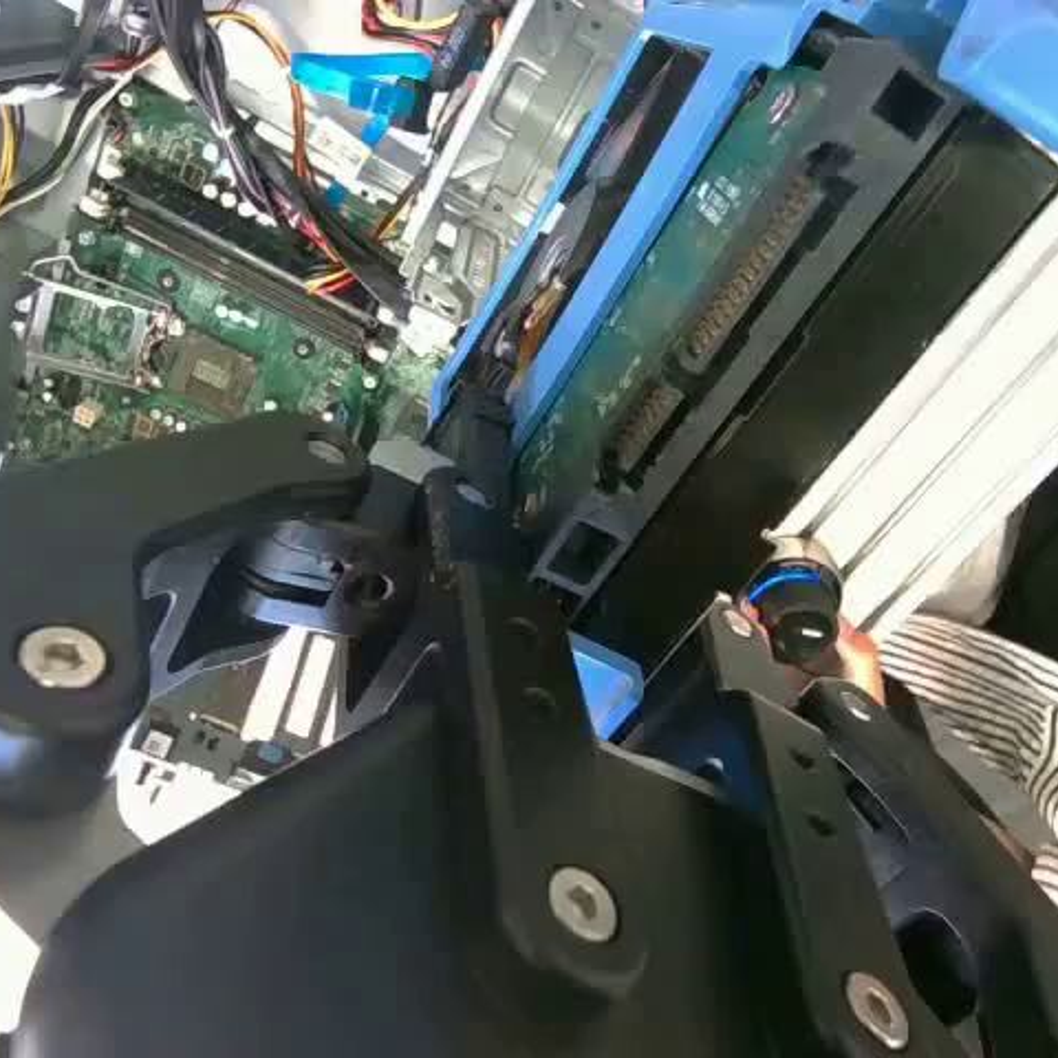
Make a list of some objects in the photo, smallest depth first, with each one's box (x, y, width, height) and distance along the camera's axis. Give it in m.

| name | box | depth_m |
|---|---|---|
| green motherboard | [516, 68, 308, 463] | 0.106 |
| blue plastic clip | [569, 633, 75, 105] | 0.121 |
| green motherboard | [0, 84, 441, 383] | 0.457 |

